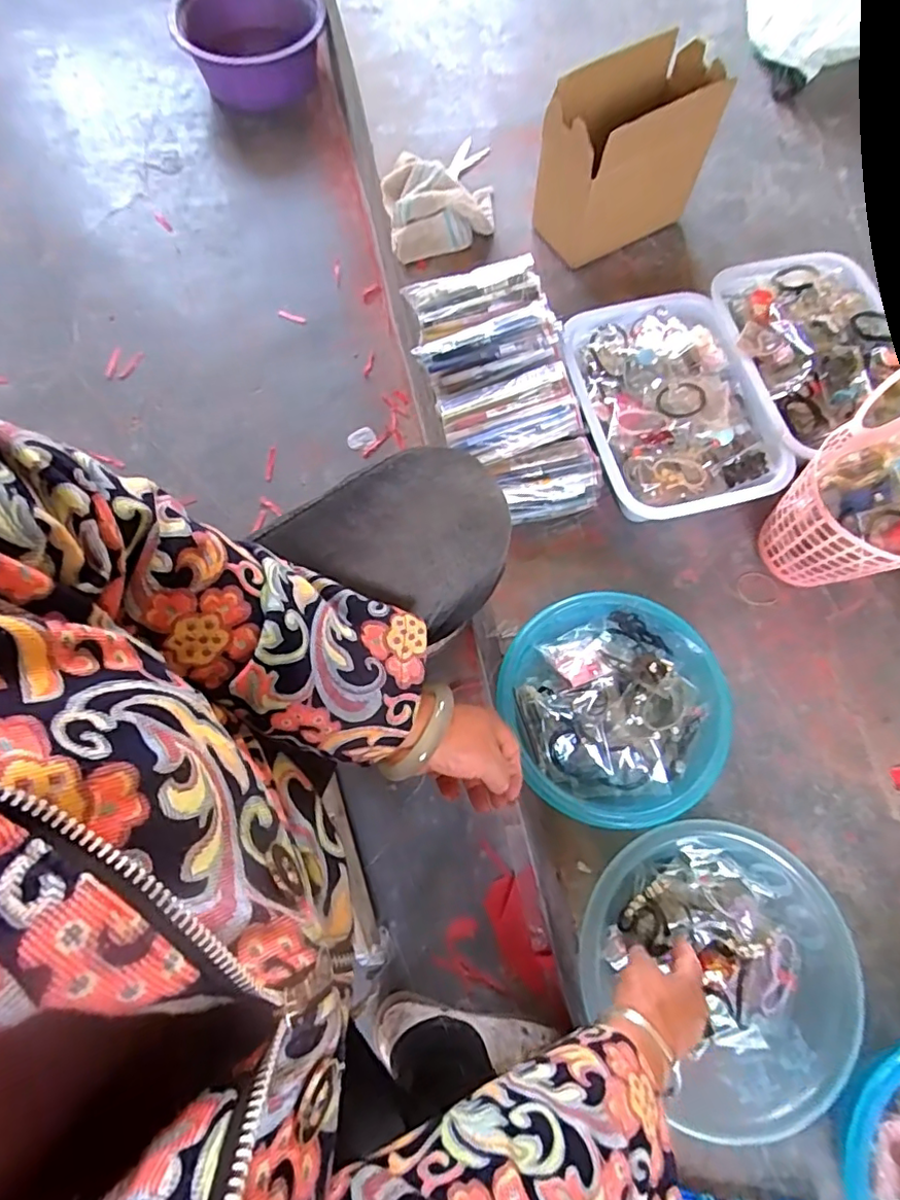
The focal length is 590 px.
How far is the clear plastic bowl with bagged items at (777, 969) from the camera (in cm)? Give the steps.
Edge pixels: (720, 820), (720, 1147)
Real span ≈ 30.0 cm
Span in the image = 1147 − 820 = 327 px
Depth = focal length × real span / span in the image = 590 × 30.0 / 327 = 54.1 cm
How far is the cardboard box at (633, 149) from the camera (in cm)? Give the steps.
Edge pixels: (673, 28), (573, 269)
Real span ≈ 34.1 cm
Span in the image = √((673 − 573)² + (269 − 28)²) = 261 px
Depth = focal length × real span / span in the image = 590 × 34.1 / 261 = 77.1 cm
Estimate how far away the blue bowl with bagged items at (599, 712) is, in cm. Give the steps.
Edge pixels: (613, 592), (613, 830)
Real span ≈ 24.6 cm
Span in the image = 830 − 592 = 238 px
Depth = focal length × real span / span in the image = 590 × 24.6 / 238 = 61.0 cm
